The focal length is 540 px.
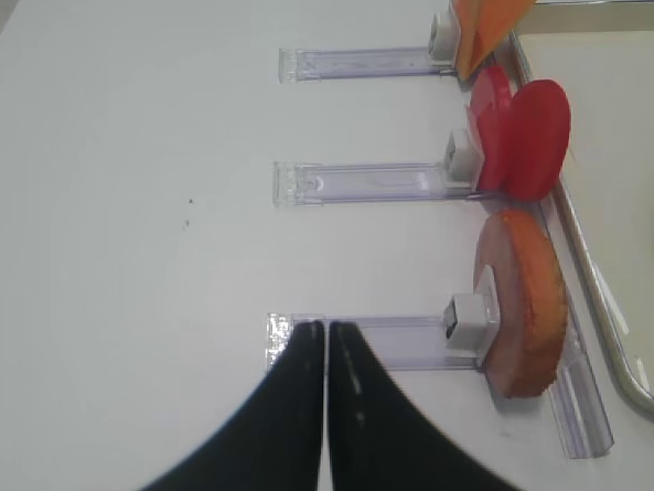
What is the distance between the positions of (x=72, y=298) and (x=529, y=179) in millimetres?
295

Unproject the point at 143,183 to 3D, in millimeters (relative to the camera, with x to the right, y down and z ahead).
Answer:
(-133, -45, 391)

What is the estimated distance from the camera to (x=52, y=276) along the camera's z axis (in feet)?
1.167

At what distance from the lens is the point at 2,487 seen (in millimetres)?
296

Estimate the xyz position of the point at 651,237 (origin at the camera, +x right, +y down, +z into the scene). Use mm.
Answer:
(199, -5, 337)

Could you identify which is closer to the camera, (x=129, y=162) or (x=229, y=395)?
(x=229, y=395)

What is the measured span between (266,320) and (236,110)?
18.4cm

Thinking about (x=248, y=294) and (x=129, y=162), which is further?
(x=129, y=162)

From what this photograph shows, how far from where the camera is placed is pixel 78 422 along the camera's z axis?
308 mm

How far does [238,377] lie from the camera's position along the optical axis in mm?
312

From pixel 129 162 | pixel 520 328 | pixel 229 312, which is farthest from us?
pixel 129 162

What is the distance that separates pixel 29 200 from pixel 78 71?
0.449 ft

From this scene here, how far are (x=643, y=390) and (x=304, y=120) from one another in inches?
11.00

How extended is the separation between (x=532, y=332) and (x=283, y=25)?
0.360m

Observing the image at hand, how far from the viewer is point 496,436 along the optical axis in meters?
0.286

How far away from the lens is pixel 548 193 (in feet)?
1.113

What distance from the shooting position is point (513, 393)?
0.263m

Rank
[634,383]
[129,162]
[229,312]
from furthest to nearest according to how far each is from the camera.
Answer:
[129,162] > [229,312] > [634,383]

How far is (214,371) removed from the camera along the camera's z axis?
31.5cm

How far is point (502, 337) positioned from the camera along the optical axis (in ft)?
0.873

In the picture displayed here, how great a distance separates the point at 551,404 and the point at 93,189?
328mm

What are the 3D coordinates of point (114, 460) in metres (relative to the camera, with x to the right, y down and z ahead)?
(-0.114, 0.114, 0.296)
